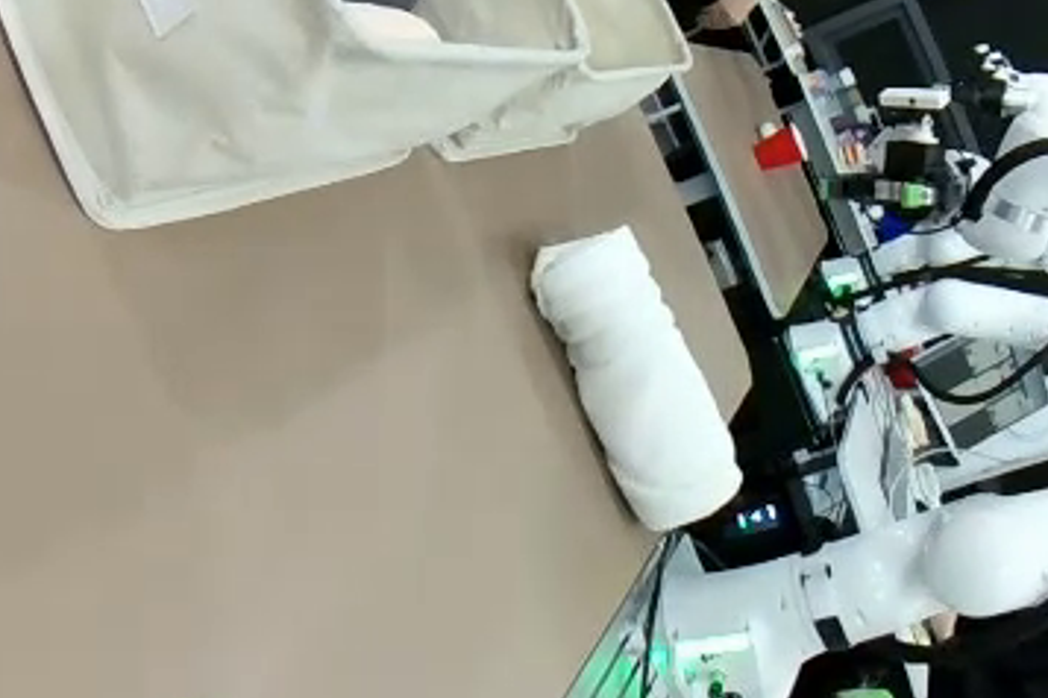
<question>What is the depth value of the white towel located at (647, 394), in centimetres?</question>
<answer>71.2cm</answer>
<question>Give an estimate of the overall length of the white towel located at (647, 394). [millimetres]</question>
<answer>207mm</answer>
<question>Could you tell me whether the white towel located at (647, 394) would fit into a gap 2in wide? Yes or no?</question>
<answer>no</answer>
